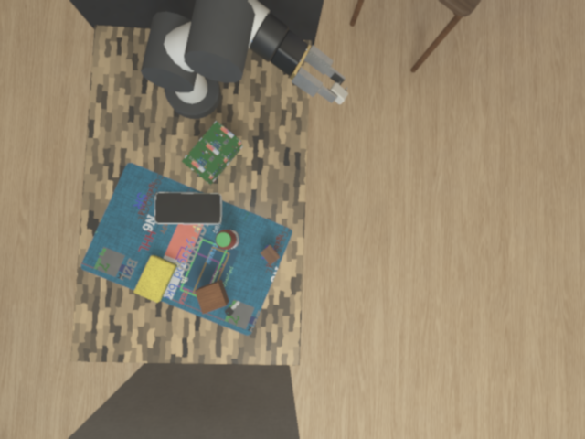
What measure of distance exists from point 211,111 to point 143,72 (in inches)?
8.24

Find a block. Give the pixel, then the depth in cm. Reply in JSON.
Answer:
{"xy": [270, 254], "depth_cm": 81.3}

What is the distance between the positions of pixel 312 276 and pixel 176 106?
103.0cm

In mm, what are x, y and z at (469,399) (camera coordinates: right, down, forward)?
(845, 858, 1626)

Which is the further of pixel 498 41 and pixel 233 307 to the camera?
pixel 498 41

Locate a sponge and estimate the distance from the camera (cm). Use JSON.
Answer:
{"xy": [155, 278], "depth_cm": 80.3}

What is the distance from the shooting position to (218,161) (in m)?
0.793

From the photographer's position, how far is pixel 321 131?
1652 mm

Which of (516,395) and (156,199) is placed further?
(516,395)

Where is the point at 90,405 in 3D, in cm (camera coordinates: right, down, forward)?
(-90.6, 83.2, 152.2)

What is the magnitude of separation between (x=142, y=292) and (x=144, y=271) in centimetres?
4.9

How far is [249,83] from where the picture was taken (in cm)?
86.8

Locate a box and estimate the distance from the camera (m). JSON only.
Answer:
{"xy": [213, 153], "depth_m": 0.793}

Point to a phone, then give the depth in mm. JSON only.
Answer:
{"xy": [188, 208], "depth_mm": 834}

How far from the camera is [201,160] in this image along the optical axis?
0.791 m

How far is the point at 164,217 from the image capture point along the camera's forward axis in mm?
829

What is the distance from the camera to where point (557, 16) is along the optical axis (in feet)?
5.768

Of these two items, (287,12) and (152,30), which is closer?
(152,30)

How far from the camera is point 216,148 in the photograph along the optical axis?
0.794 m

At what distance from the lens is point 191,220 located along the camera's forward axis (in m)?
0.832

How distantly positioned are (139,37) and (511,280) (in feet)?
6.018
